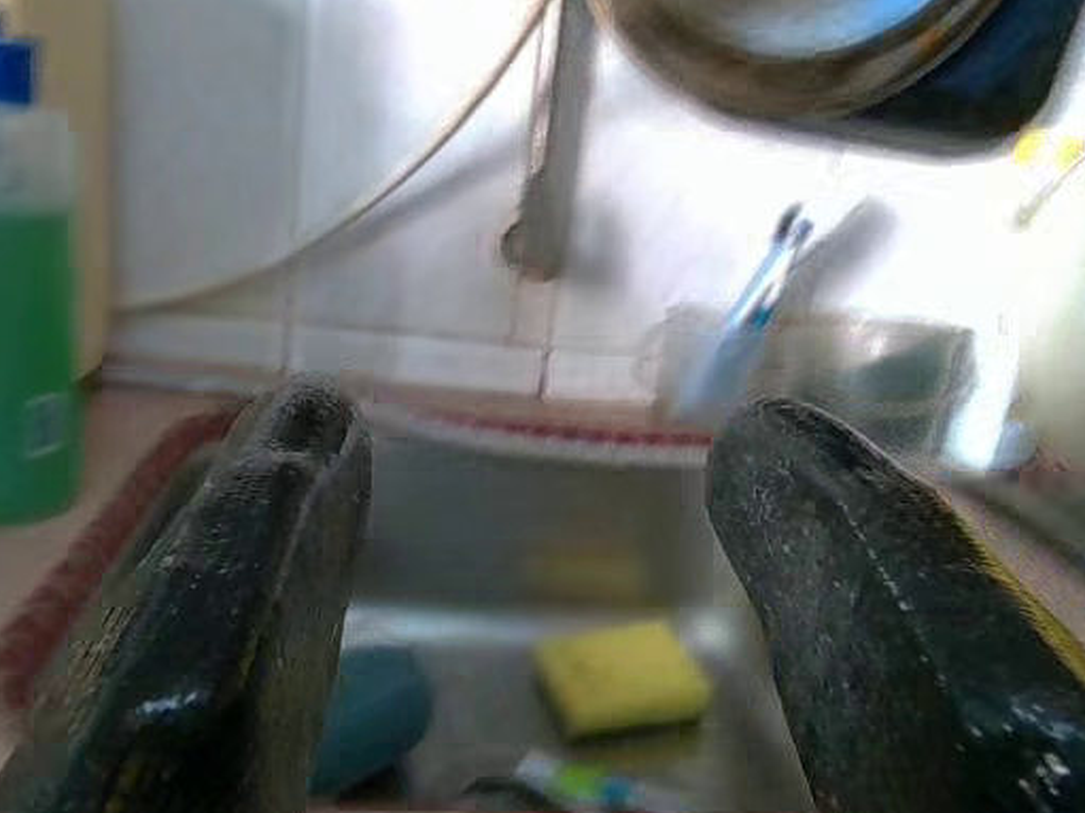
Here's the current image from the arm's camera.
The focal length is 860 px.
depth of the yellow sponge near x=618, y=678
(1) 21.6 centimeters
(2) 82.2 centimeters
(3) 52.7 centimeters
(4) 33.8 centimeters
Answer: (3) 52.7 centimeters
